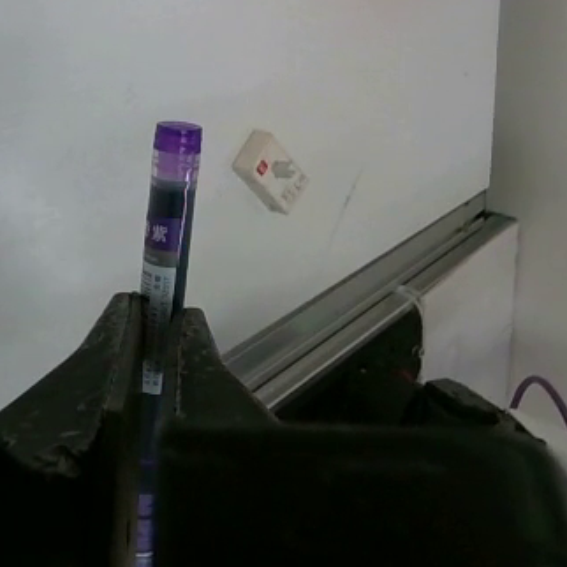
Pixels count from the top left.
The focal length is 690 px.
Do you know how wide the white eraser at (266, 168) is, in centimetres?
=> 3.4 centimetres
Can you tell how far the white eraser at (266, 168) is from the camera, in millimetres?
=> 445 millimetres
